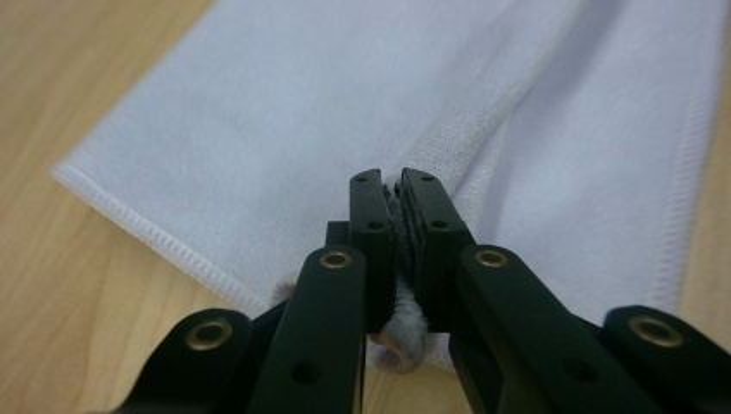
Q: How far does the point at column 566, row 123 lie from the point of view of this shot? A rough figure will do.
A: The camera's distance to the point at column 566, row 123 comes out to 5 inches.
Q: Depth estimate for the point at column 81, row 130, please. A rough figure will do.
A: The camera's distance to the point at column 81, row 130 comes out to 7 inches.
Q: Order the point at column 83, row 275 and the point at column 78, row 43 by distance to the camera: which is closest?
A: Between the point at column 83, row 275 and the point at column 78, row 43, the lens is nearest to the point at column 83, row 275.
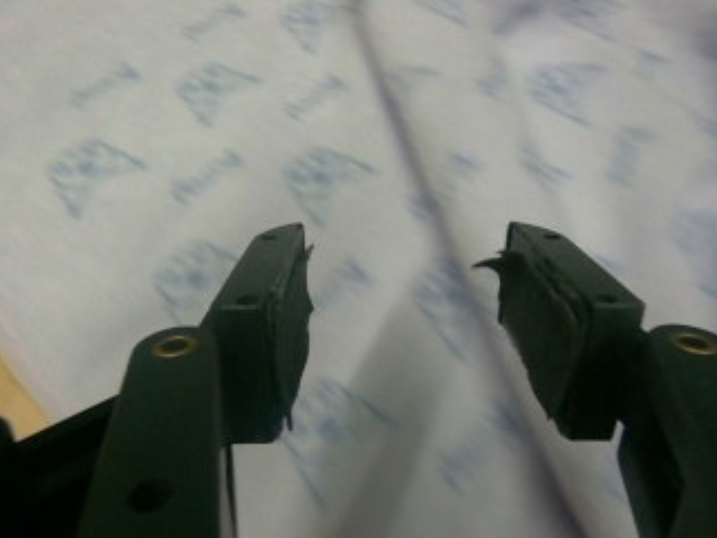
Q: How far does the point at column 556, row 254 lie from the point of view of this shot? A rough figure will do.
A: The camera's distance to the point at column 556, row 254 comes out to 4 inches.
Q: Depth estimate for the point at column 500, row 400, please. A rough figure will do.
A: The camera's distance to the point at column 500, row 400 comes out to 5 inches.
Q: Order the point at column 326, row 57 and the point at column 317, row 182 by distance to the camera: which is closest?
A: Between the point at column 326, row 57 and the point at column 317, row 182, the lens is nearest to the point at column 317, row 182.
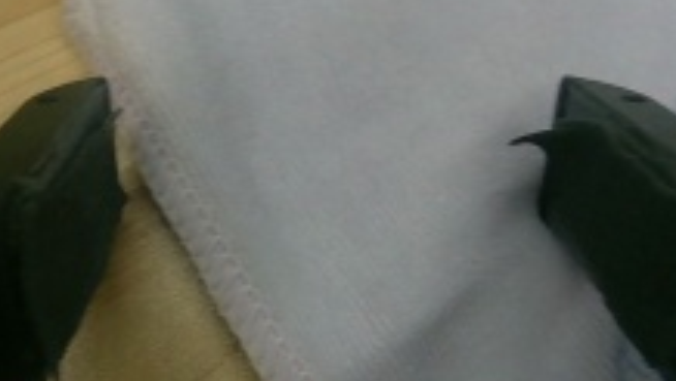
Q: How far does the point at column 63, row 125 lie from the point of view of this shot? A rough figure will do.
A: The camera's distance to the point at column 63, row 125 comes out to 3 inches.
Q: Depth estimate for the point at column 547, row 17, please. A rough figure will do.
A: The camera's distance to the point at column 547, row 17 comes out to 5 inches.
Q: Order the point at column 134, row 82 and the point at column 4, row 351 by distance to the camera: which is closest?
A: Between the point at column 134, row 82 and the point at column 4, row 351, the lens is nearest to the point at column 4, row 351.
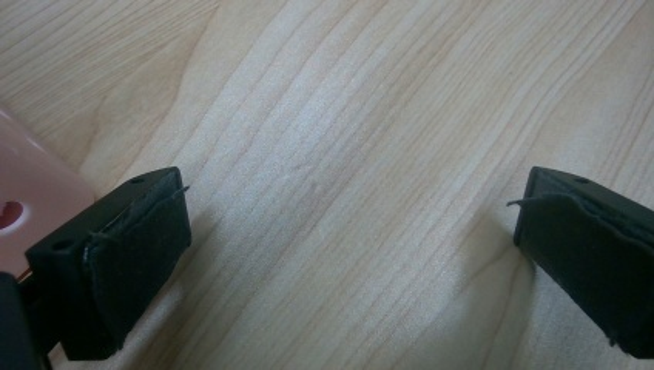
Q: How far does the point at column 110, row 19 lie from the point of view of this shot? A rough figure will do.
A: The camera's distance to the point at column 110, row 19 comes out to 5 inches.
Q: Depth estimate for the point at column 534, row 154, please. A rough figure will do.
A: The camera's distance to the point at column 534, row 154 comes out to 4 inches.
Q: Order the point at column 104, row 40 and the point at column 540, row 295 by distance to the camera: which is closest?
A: Between the point at column 104, row 40 and the point at column 540, row 295, the lens is nearest to the point at column 540, row 295.
